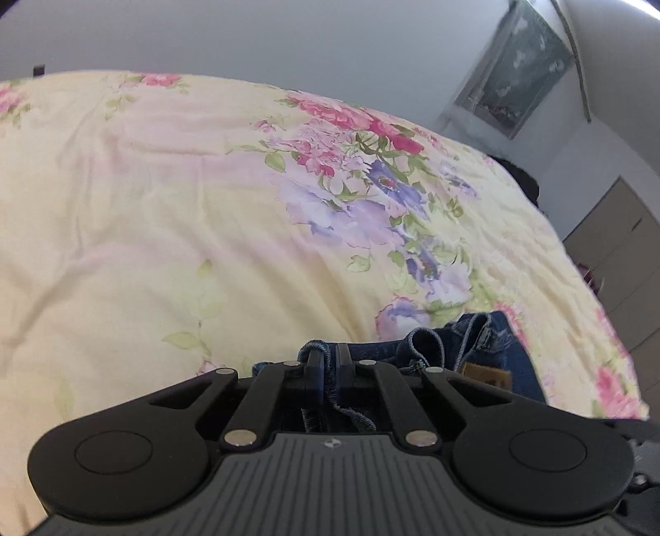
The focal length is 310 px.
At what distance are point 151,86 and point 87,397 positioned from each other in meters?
0.469

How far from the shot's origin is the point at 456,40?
1.363 m

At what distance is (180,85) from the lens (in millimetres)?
397

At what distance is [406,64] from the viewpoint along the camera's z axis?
57.97 inches

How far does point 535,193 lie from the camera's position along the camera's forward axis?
1.968 metres

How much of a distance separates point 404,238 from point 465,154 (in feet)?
1.629

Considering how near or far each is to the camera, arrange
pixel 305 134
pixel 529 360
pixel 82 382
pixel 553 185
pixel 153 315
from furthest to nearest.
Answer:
pixel 553 185, pixel 305 134, pixel 529 360, pixel 153 315, pixel 82 382

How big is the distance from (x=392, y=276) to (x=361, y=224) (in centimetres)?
7.0

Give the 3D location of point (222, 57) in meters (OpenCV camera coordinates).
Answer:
(-0.544, -1.090, 1.175)

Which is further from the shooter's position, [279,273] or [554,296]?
[554,296]

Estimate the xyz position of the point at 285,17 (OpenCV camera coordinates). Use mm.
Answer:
(-226, -1267, 1094)

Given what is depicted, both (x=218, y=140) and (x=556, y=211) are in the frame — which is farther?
(x=556, y=211)

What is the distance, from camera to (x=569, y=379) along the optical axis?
13.20 inches

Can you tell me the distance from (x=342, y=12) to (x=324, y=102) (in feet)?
3.891

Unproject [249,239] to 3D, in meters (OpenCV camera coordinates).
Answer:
(-0.072, -0.032, 0.263)

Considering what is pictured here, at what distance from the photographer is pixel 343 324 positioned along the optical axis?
0.249 metres

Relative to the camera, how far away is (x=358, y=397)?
3.87 inches

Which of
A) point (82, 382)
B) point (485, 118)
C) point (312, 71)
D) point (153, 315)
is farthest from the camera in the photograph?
point (485, 118)

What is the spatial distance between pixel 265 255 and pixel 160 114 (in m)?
0.269

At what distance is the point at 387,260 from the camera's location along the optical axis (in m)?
0.317

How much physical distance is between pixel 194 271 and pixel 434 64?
196.9cm

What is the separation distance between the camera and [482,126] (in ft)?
6.508

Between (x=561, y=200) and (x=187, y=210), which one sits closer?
(x=187, y=210)
